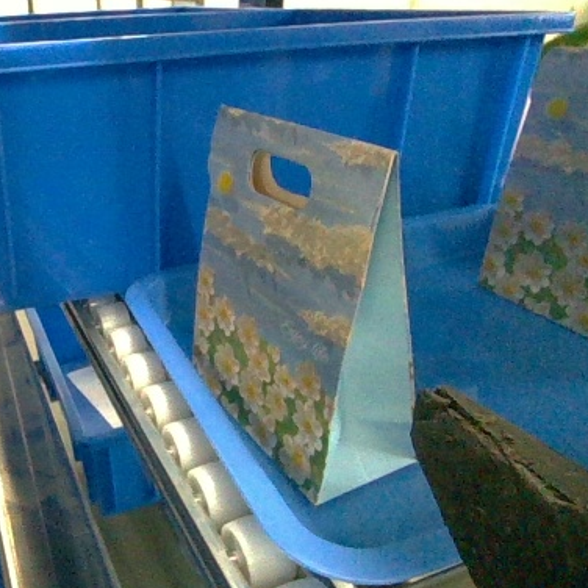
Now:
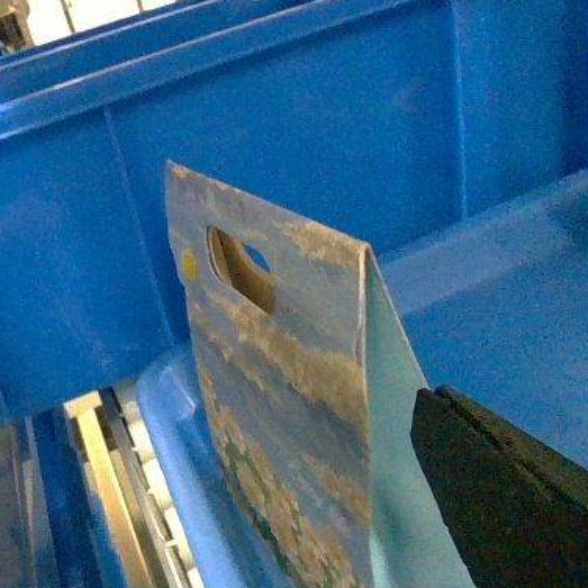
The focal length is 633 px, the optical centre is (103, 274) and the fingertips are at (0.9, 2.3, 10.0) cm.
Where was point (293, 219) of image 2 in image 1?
[340, 140]
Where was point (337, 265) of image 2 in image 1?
[371, 166]
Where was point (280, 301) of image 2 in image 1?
[314, 197]
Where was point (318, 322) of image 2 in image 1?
[344, 207]
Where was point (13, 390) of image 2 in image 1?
[23, 283]
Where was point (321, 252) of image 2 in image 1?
[360, 158]
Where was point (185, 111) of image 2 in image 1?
[211, 82]
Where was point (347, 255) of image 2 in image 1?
[382, 159]
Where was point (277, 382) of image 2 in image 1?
[290, 260]
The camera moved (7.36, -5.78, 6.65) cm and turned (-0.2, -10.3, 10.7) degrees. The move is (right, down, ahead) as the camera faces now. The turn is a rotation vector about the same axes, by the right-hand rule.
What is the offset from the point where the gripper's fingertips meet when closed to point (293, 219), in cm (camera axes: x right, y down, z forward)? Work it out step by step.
Same point in image 1: (340, 140)
Lens distortion: small
With the camera's turn undone = (340, 140) rotated by (0.2, 10.3, -10.7) degrees = (447, 70)
Parallax in x = 447 - 293 = 154 px
Pixels from centre = 447 - 103 = 344 px
Depth = (focal length * move right - pixels from centre * move ahead) / parallax = (633 * 7.36 - 344 * 6.65) / 154 = (4658.88 - 2287.6) / 154 = 2371.28 / 154 = 15.4 cm
Right of the camera = (x - centre x) * depth / focal length = (293 - 103) * 15.4 / 633 = 4.6 cm
Down from the camera = (y - centre y) * depth / focal length = (219 - 274) * 15.4 / 633 = -1.3 cm
From the fingertips = (right, down, depth) - fingertips = (4.6, -1.3, 15.4) - (0.9, 2.3, 10.0) = (3.7, -3.6, 5.4) cm
Between the fingers? no
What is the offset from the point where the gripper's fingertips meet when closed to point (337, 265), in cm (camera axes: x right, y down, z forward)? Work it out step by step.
Same point in image 1: (371, 166)
Lens distortion: small
With the camera's turn undone = (371, 166) rotated by (0.2, 10.3, -10.7) degrees = (489, 89)
Parallax in y = 89 - 265 = -176 px
Pixels from centre = 89 - 274 = -185 px
Depth = (focal length * move down - pixels from centre * move ahead) / parallax = (633 * (-5.78) - (-185) * 6.65) / (-176) = (-3658.74 - (-1230.25)) / (-176) = -2428.49 / (-176) = 13.8 cm
Right of the camera = (x - centre x) * depth / focal length = (337 - 103) * 13.8 / 633 = 5.1 cm
Down from the camera = (y - centre y) * depth / focal length = (265 - 274) * 13.8 / 633 = -0.2 cm
From the fingertips = (right, down, depth) - fingertips = (5.1, -0.2, 13.8) - (0.9, 2.3, 10.0) = (4.2, -2.5, 3.8) cm
Between the fingers? no
